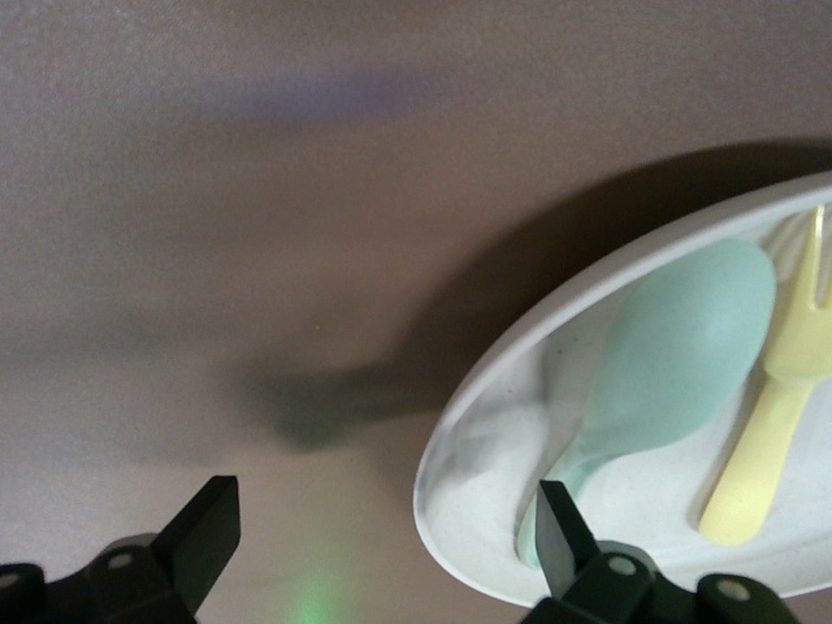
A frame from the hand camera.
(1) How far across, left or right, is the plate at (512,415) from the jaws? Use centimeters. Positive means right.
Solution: 3.8
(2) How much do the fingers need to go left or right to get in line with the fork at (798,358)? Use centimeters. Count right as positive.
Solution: 10.7
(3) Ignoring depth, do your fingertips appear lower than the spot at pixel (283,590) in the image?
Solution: no
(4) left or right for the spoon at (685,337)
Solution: right
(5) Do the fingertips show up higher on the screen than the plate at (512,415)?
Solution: no
